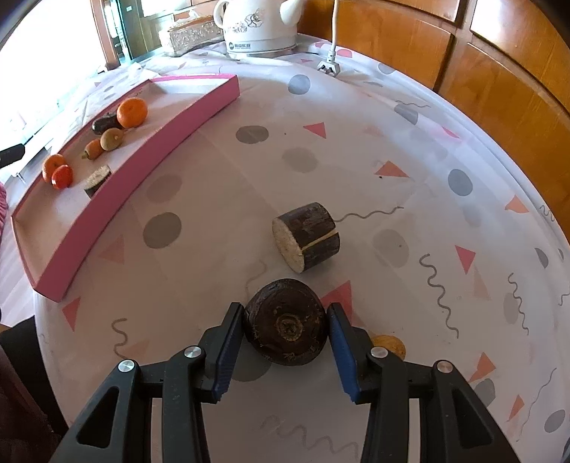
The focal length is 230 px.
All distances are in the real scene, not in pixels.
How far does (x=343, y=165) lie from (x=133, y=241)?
18.1 cm

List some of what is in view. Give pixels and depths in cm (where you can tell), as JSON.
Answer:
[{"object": "small yellow fruit", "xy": [389, 347]}, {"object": "tray", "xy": [140, 161], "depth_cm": 16.0}, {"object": "dark round fruit", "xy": [285, 327], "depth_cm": 10.2}]

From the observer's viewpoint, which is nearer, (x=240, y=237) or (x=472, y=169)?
(x=240, y=237)

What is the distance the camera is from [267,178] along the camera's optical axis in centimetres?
17.7

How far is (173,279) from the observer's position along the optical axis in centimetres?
13.3

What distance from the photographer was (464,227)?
0.17 meters

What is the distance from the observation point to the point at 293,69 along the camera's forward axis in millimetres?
250

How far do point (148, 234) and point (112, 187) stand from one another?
0.169ft

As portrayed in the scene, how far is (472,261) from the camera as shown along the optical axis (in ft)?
0.49

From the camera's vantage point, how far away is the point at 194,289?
0.429ft

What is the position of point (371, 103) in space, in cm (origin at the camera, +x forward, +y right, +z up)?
(22.1, 9.8, 14.8)

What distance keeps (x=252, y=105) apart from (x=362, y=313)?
0.24 m

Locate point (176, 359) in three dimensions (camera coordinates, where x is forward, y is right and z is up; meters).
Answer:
(0.066, -0.039, -0.045)

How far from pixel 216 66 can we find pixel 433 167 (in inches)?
13.87

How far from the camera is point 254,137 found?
0.20 metres

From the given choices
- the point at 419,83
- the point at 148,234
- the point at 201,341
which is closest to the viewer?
the point at 201,341

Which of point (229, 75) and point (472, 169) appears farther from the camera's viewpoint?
point (229, 75)

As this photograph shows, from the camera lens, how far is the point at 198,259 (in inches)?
5.53
